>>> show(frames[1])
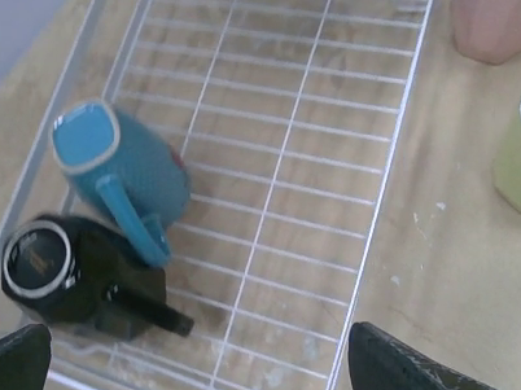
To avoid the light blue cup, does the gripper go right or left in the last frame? Right
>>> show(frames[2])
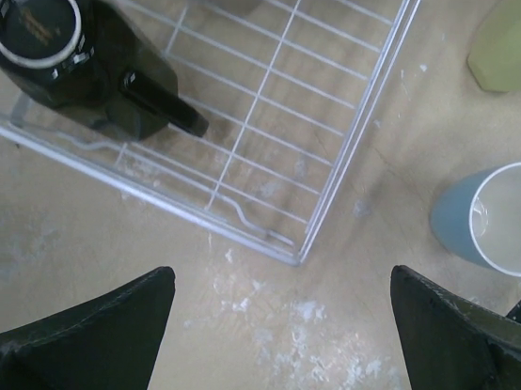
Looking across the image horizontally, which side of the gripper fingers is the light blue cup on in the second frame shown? Right
